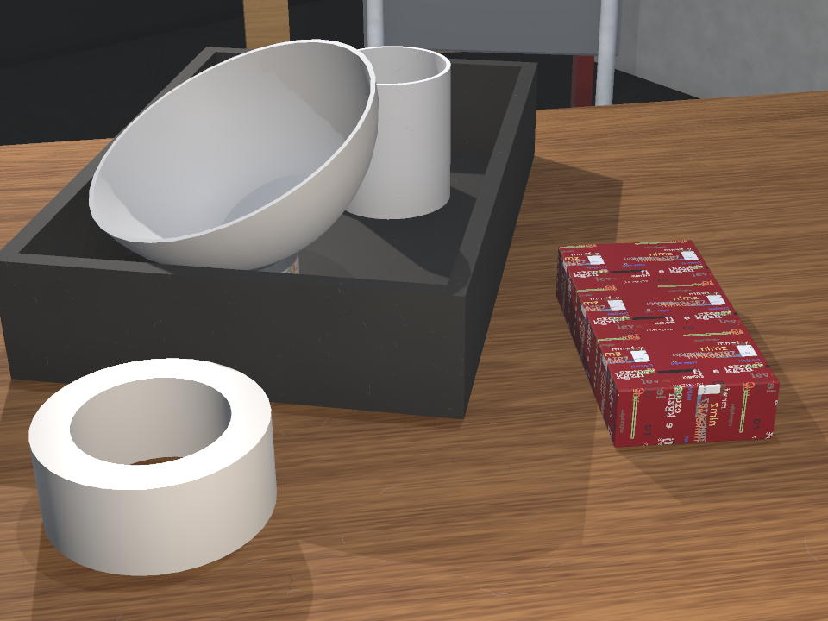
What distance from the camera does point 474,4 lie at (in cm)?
220.2

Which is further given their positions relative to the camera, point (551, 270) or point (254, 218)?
point (551, 270)

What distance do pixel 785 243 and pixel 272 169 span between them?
0.35 m

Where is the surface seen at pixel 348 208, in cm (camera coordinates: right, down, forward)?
(-4.7, -7.2, 96.1)

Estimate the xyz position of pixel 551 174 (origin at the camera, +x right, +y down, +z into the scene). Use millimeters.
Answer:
(104, -103, 1026)

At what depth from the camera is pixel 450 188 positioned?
997mm

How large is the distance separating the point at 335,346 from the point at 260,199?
0.522 ft

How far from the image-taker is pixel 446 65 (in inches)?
36.93

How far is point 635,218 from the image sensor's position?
3.134 feet

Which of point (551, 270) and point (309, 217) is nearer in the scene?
point (309, 217)

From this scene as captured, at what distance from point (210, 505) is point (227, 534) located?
21 mm

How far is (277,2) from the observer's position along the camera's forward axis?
8.356 feet

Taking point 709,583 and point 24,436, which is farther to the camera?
point 24,436

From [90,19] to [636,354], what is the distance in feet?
12.02

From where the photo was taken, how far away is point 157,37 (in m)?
4.24

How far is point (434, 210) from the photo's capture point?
3.155ft

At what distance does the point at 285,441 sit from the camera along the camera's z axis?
71.5 cm
